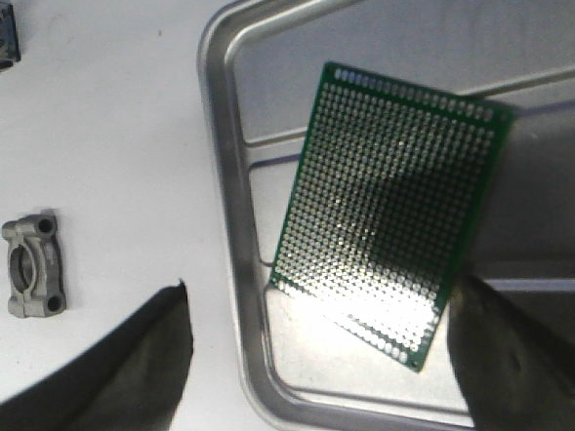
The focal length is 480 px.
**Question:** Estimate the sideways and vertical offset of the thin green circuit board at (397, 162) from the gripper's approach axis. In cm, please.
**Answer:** Move the gripper 2.3 centimeters to the right and 2.8 centimeters up.

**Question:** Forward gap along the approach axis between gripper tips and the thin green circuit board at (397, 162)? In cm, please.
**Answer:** Estimated 3.6 centimeters.

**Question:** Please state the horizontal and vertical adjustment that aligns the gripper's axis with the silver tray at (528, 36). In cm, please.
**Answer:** The in-plane displacement from the gripper axis to the silver tray at (528, 36) amounts to 5.1 centimeters to the right and 6.3 centimeters up.

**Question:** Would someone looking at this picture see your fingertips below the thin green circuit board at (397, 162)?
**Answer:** Yes.

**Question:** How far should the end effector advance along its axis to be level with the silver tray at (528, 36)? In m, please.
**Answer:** 0.028 meters more.

